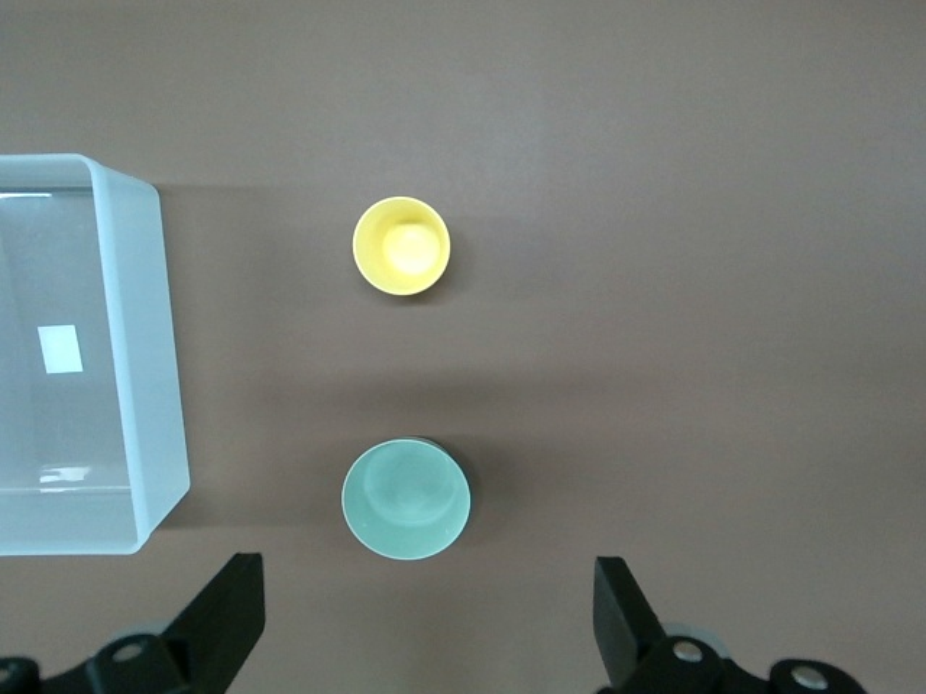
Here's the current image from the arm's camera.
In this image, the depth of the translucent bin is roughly 0.561 m.
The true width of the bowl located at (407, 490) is 0.120 m.
